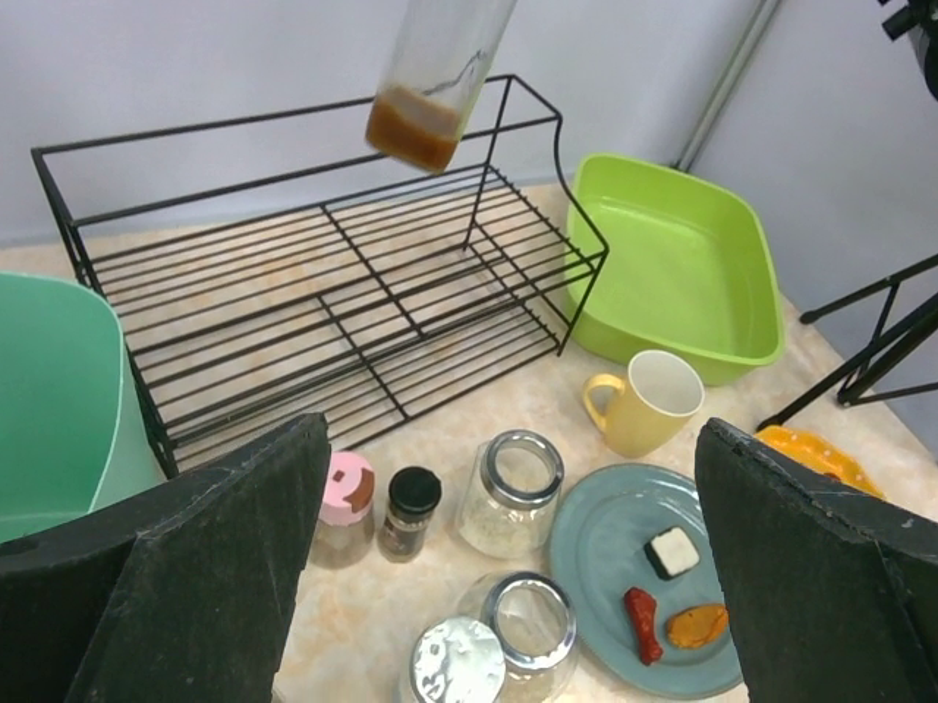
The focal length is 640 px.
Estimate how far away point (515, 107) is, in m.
0.879
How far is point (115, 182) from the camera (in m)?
0.691
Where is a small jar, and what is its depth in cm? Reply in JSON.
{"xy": [506, 513], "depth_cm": 51.4}
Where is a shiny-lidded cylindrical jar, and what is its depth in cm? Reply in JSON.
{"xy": [455, 672], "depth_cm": 37.0}
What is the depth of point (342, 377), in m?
0.656
